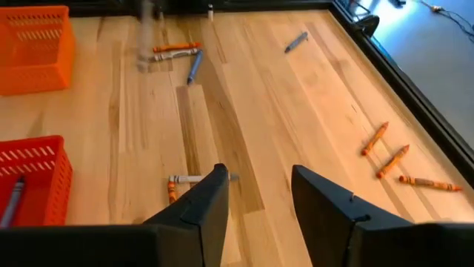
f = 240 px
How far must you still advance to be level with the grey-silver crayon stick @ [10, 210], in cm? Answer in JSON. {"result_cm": 12.3}
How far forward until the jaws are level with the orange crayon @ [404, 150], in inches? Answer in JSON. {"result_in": 9.8}
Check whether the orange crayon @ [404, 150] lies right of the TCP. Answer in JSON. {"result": true}
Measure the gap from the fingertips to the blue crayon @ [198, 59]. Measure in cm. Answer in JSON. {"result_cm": 37.9}
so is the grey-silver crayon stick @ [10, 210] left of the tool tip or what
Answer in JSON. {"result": true}
